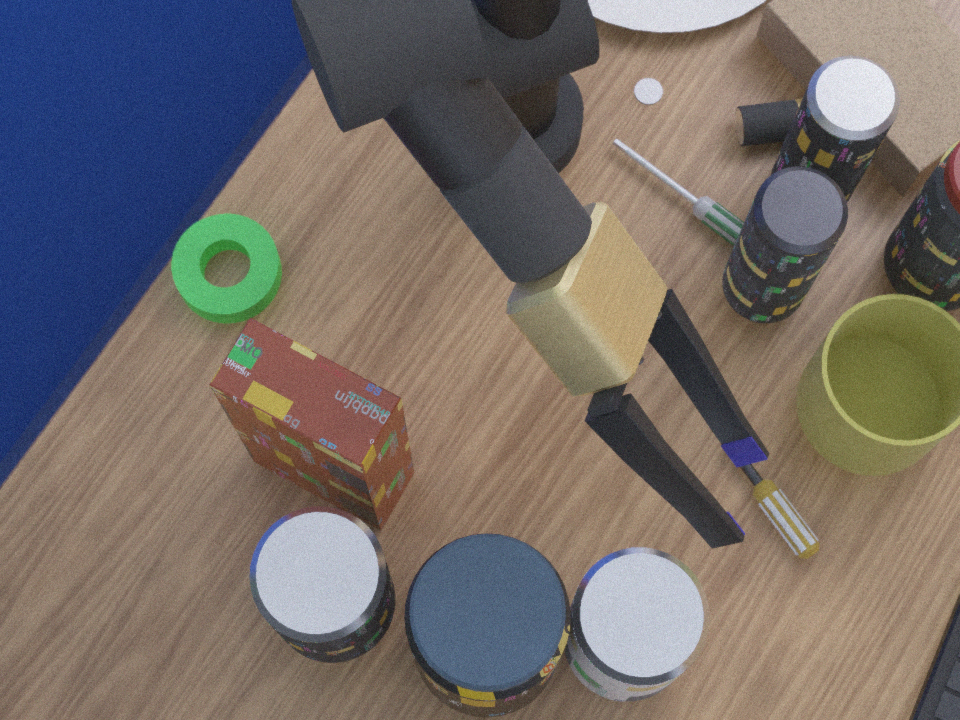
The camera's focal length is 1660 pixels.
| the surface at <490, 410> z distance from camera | 1.03 m. |
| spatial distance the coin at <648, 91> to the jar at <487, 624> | 0.41 m. |
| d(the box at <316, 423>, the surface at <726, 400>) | 0.22 m. |
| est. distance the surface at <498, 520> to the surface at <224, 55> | 0.96 m. |
